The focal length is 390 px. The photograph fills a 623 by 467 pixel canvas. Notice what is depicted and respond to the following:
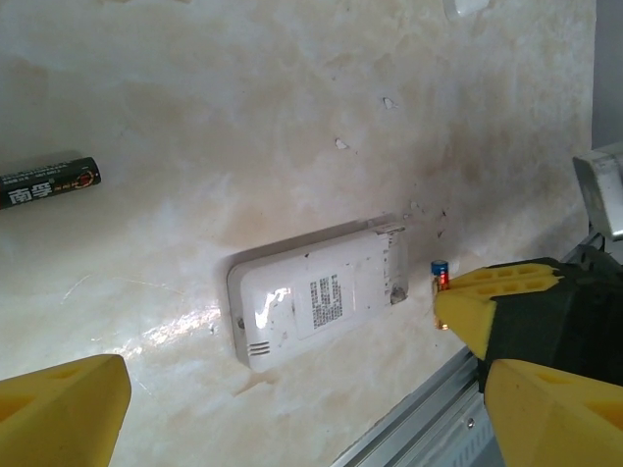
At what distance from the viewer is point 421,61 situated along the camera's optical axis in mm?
267

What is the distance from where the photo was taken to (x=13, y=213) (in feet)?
0.419

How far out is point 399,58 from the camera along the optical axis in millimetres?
252

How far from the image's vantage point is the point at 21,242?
5.11 inches

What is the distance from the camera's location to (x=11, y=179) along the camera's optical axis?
12.0cm

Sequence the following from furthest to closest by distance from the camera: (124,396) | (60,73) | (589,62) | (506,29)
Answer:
(589,62), (506,29), (60,73), (124,396)

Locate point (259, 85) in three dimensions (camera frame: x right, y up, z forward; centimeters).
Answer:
(-2.5, 7.1, 18.5)

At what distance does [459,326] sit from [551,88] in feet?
1.135

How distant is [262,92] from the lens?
7.36 inches

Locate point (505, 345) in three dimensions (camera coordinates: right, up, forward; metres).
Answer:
(0.101, -0.058, 0.200)

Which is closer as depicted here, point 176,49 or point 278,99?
point 176,49

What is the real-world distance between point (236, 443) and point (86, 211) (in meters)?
0.136

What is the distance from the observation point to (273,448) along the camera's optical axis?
21.2cm

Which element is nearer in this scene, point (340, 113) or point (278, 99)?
point (278, 99)

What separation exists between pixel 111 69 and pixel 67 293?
3.37 inches

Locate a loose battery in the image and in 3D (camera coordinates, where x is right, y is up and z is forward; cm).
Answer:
(46, 183), at (-8.8, 1.6, 12.5)

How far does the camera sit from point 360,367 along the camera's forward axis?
25.4 centimetres
